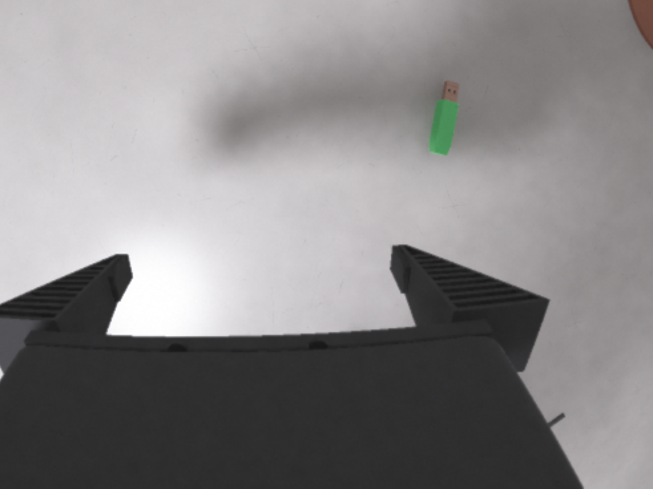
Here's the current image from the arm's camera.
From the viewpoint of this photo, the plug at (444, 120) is 8.8 inches away.
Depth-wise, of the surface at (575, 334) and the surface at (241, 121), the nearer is the surface at (241, 121).
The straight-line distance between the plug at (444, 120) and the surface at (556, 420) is 10.8 inches.
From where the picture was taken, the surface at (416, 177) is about 9.5 inches away.
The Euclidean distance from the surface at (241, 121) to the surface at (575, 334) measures 11.5 inches.
